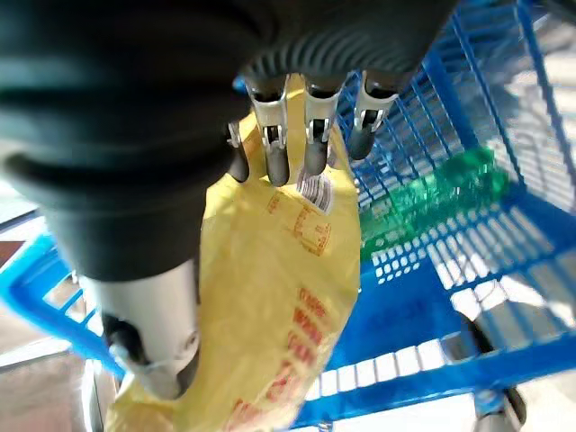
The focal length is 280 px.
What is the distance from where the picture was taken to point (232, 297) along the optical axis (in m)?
0.118

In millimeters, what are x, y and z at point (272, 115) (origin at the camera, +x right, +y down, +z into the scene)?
(-1, -51, 127)

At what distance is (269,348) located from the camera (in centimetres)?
12.0

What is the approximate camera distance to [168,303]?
6.9 cm

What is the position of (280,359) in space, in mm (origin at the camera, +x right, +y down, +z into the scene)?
(3, 56, 123)

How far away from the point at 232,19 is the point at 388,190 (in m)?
0.364

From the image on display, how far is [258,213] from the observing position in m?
0.144

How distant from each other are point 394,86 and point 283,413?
0.145m

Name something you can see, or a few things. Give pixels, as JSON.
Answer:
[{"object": "green snack bag", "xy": [431, 193]}, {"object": "yellow snack bag", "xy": [278, 306]}]

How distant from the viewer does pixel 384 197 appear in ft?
1.177

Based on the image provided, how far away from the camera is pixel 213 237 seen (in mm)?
125

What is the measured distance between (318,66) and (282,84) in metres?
0.051

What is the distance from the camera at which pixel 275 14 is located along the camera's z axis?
5.2 cm

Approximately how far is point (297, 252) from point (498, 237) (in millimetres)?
275

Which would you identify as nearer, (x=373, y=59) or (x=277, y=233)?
(x=373, y=59)

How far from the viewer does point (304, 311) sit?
136mm

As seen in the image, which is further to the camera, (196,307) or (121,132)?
(196,307)
